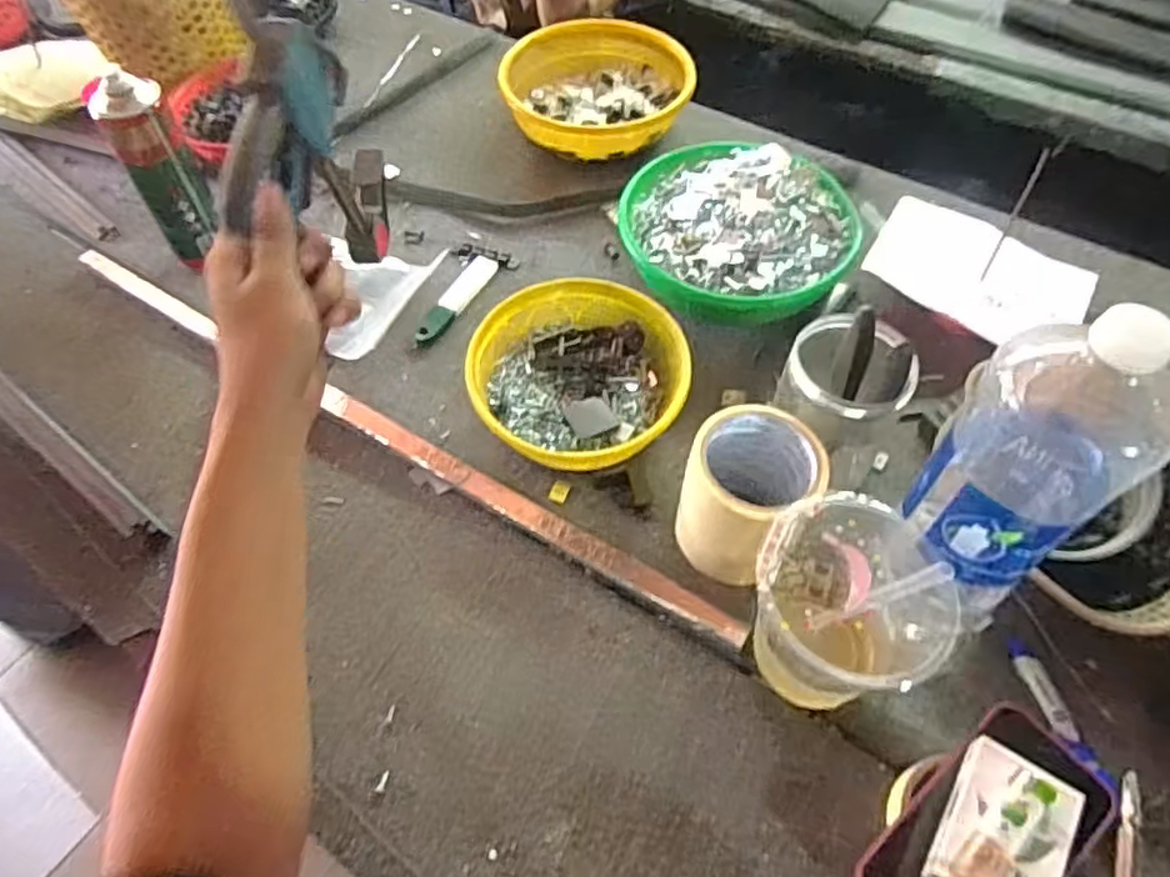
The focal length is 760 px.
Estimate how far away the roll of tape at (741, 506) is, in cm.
57.5
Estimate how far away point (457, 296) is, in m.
0.782
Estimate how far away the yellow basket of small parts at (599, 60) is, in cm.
95.0
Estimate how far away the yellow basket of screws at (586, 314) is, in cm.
68.4
